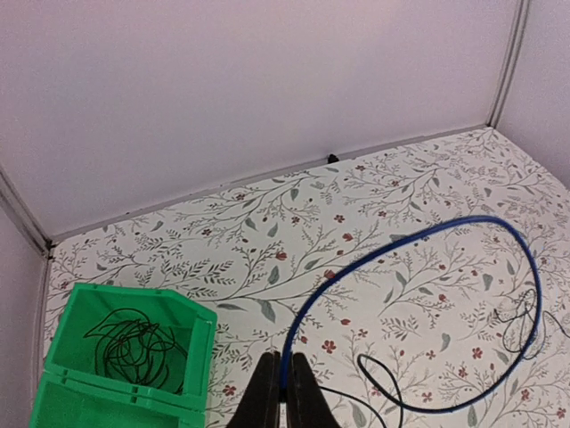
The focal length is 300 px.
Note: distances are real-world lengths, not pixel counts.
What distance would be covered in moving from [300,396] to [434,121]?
0.762 meters

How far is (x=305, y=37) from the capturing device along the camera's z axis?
0.438 metres

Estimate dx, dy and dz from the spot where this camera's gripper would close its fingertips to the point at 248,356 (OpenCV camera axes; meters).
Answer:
(-0.041, 0.121, 0.236)

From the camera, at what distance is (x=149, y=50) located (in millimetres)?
366

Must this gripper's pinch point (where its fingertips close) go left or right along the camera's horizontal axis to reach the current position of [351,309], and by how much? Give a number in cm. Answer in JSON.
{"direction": "right", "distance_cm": 8.8}

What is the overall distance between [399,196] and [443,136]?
0.943 feet

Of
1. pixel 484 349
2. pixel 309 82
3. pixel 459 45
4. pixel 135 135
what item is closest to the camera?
pixel 484 349

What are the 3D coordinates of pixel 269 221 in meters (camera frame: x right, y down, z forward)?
(-0.021, 0.019, 0.483)

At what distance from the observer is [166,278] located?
410 millimetres

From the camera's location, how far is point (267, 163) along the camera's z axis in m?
0.583

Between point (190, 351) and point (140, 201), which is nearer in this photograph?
point (190, 351)

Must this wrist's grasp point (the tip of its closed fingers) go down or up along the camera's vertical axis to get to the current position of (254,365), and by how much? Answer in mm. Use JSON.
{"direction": "down", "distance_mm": 129}

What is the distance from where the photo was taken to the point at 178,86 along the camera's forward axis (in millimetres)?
420

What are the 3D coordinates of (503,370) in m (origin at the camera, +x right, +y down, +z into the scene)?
(0.285, 0.207, 0.281)

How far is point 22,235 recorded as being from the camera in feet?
1.400

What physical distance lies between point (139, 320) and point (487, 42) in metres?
0.915

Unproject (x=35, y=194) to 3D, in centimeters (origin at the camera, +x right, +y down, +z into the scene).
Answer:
(-44.6, -2.7, 42.3)

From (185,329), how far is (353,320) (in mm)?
212

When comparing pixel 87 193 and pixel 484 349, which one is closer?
pixel 484 349

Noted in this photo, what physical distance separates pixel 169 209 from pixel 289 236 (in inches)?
8.62

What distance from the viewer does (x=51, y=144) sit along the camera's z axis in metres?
0.385

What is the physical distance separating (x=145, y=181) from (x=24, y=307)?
323mm

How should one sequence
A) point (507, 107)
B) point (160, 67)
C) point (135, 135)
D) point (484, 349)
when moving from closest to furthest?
1. point (484, 349)
2. point (160, 67)
3. point (135, 135)
4. point (507, 107)

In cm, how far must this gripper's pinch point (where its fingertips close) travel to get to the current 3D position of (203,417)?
23.7

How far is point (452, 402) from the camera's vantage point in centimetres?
26.7

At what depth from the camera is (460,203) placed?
1.634ft

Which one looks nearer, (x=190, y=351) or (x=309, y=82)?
(x=190, y=351)
